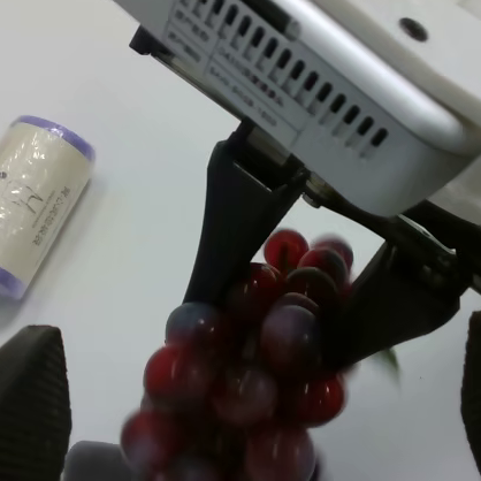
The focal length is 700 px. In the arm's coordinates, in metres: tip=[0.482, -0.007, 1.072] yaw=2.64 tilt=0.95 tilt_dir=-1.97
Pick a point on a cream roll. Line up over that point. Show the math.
Cream roll: pixel (13, 205)
Going straight down, the gripper lands at: (308, 464)
Gap right in the image ≈ -0.192 m
Gap up in the image ≈ 0.201 m
Image right, in the arm's axes = (cos(yaw), sin(yaw)) = (cos(2.64), sin(2.64)) = (-0.877, 0.481)
Image up, in the arm's axes = (-sin(yaw), cos(yaw)) = (-0.481, -0.877)
Move = gap right · image right + gap up · image up = -0.192 · (-0.877, 0.481) + 0.201 · (-0.481, -0.877) = (0.072, -0.269) m
Target = tip + move = (0.482, -0.007) + (0.072, -0.269) = (0.554, -0.276) m
Length of the move = √(0.072² + (-0.269)²) = 0.278 m
Lined up already (within 0.02 m)? 0.278 ≥ 0.02, so no
